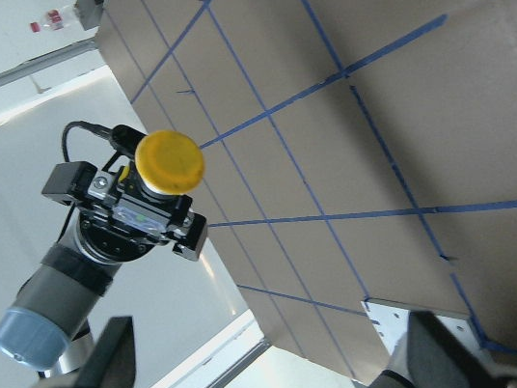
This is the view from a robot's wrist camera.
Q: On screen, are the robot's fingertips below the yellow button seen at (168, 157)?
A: Yes.
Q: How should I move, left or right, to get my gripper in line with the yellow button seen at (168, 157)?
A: Easy: left.
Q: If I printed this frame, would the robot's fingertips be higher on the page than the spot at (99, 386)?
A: Yes.
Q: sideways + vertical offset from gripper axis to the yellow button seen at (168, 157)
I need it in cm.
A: Move the gripper 5.3 cm left and 4.8 cm up.
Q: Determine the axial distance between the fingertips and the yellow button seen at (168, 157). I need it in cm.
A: Approximately 11.7 cm.
